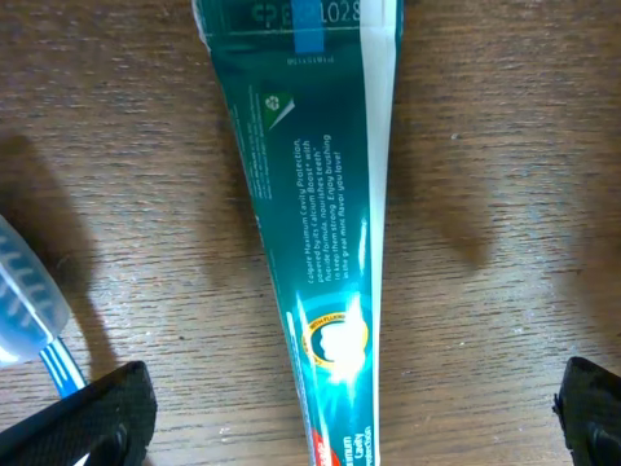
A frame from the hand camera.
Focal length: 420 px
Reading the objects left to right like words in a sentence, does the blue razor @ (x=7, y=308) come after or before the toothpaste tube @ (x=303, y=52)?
before
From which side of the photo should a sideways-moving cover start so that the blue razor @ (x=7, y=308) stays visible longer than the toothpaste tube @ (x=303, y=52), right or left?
right
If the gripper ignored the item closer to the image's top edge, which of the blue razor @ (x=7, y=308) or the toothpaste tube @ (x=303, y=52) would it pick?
the blue razor
